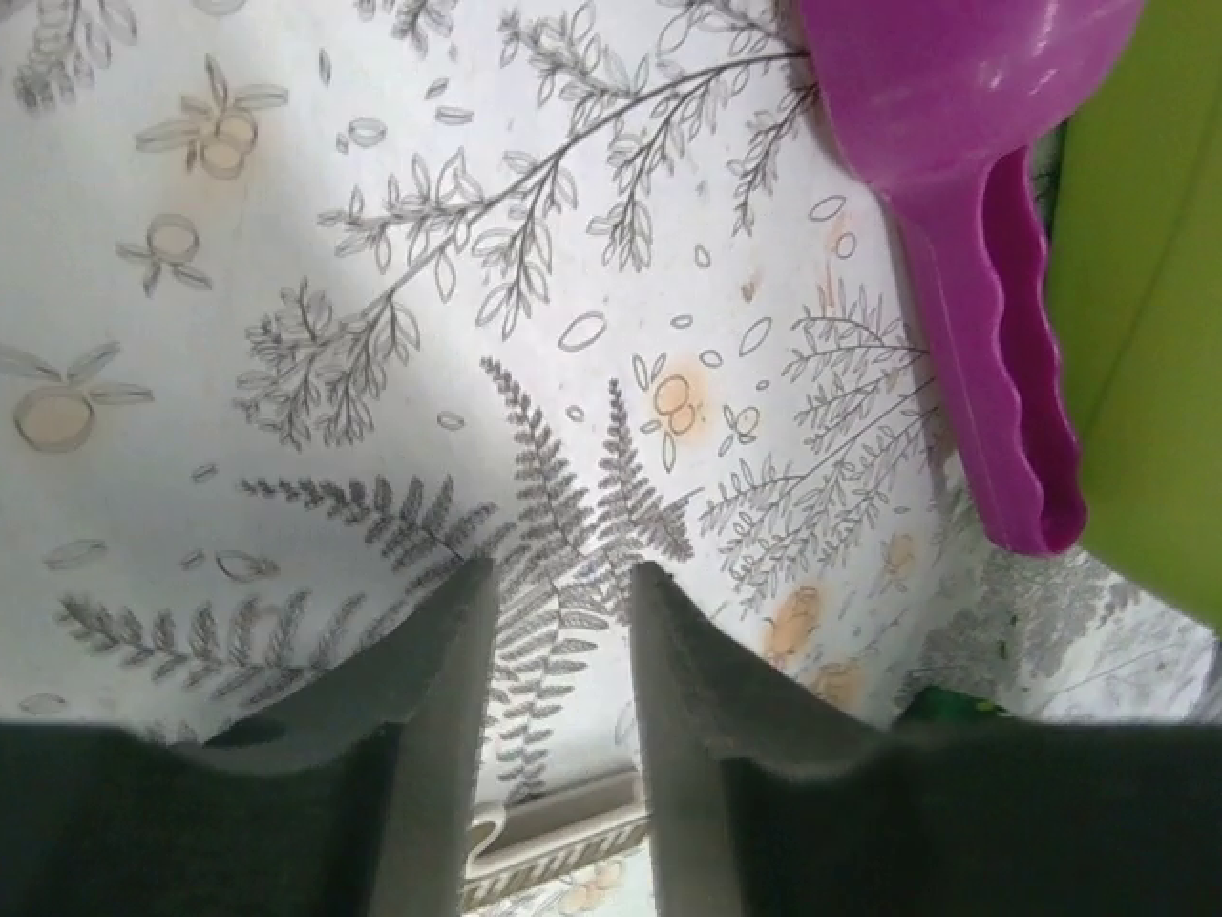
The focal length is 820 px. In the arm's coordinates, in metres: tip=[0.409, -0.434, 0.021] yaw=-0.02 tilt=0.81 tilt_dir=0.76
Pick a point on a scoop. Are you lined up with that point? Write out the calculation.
Scoop: at (955, 77)
Spot straight below the gripper: (542, 557)
Offset right in the picture: about 0.071 m
Offset up in the picture: about 0.084 m
Picture right, in the arm's axes = (cos(yaw), sin(yaw)) = (cos(-0.02), sin(-0.02)) = (1.000, -0.020)
Picture up, in the arm's axes = (-sin(yaw), cos(yaw)) = (0.020, 1.000)
Move = offset right * picture right + offset up * picture up = 0.071 * (1.000, -0.020) + 0.084 * (0.020, 1.000) = (0.073, 0.083) m
Target = tip + move = (0.409, -0.434) + (0.073, 0.083) = (0.482, -0.351) m
Length of the move = sqrt(0.073^2 + 0.083^2) = 0.111 m
Lined up (within 0.02 m)? 0.111 >= 0.02, so no
